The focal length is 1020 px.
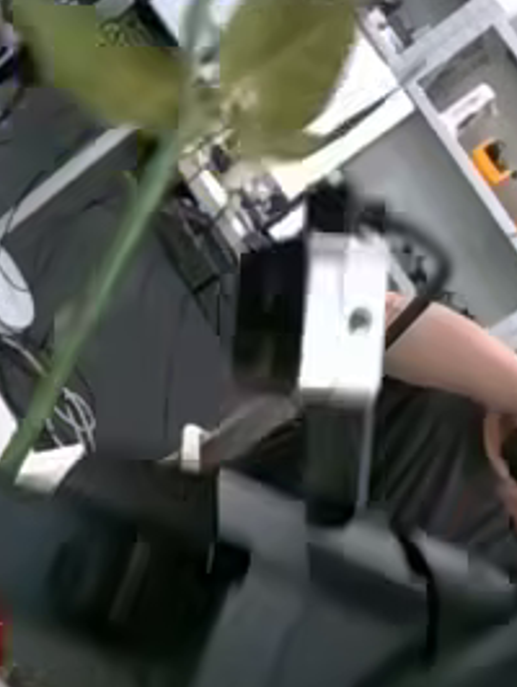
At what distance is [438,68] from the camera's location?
5.12 metres

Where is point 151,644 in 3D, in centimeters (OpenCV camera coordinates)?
(-2.2, 6.2, 20.4)

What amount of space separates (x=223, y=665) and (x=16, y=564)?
4.9 cm

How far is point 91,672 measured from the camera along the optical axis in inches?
8.16

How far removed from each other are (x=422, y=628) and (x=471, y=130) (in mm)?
5040

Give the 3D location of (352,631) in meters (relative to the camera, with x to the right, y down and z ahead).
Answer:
(0.021, 0.064, 0.222)

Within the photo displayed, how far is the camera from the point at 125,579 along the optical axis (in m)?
0.21

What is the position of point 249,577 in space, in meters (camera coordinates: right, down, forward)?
(-0.002, 0.048, 0.205)

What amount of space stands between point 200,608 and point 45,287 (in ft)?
10.34

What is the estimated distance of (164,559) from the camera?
0.693ft

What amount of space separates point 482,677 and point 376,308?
0.09 m

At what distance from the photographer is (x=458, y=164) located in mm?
5069

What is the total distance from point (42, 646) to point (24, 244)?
10.561ft

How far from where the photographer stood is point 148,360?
12.682ft

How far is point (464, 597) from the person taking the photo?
24.4 centimetres

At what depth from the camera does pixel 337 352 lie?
9.77 inches

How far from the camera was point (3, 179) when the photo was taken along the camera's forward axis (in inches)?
138.12
